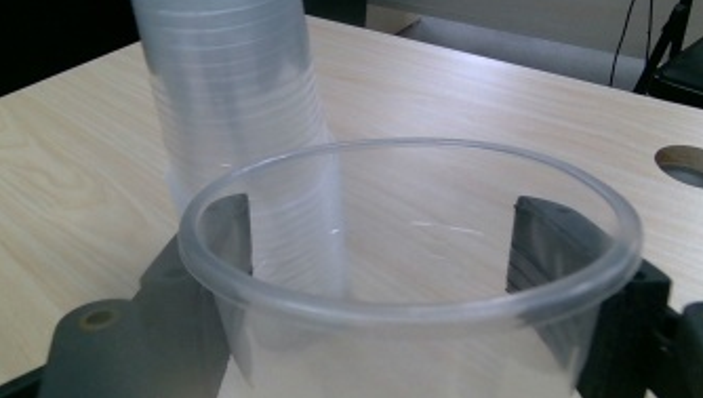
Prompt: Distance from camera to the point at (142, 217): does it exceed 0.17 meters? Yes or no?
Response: Yes.

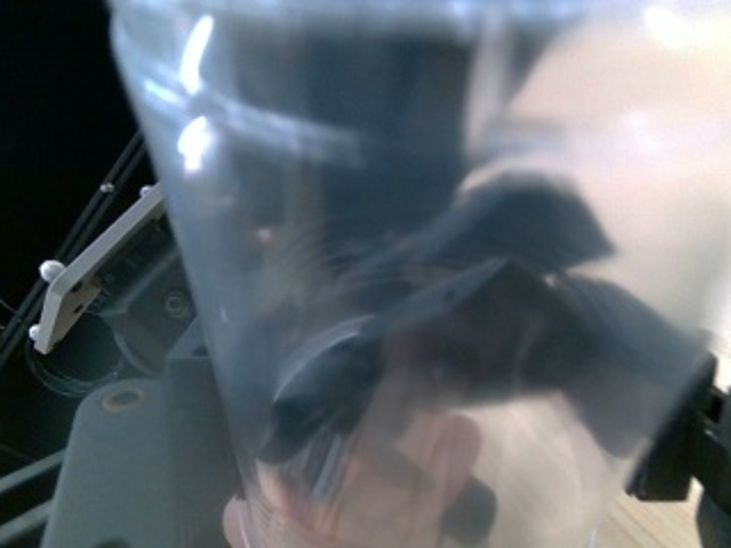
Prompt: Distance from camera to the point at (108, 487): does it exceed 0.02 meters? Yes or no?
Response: Yes.

